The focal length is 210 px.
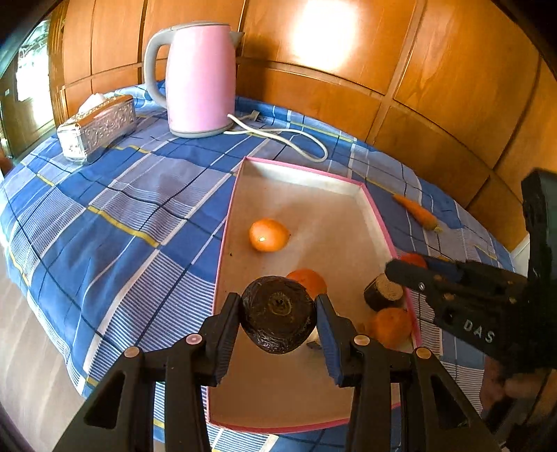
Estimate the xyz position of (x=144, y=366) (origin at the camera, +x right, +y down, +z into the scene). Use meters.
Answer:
(-0.051, 0.047, 0.060)

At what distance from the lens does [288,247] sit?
0.228m

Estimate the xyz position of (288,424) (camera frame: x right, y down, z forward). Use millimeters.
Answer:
(9, 130, 111)

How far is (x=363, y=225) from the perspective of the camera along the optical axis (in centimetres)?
28.1

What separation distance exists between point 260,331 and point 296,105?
0.517 meters

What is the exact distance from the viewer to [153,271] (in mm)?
177

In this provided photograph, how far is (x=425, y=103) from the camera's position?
0.328 m

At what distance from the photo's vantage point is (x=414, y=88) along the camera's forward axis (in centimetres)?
31.6

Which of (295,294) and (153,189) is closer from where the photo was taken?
(295,294)

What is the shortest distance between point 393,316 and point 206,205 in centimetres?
23.6

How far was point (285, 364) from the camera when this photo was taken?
0.494 feet

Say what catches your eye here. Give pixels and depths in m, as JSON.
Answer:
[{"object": "tray", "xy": [228, 223], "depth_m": 0.200}, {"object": "dark fruit", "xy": [279, 315], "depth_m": 0.102}]

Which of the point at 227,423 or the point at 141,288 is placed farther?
the point at 141,288

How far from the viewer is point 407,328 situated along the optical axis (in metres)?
0.159

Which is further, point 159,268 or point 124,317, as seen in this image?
point 159,268

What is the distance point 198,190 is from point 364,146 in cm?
41.5

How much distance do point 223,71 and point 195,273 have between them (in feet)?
1.149

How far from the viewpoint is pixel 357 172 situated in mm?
381
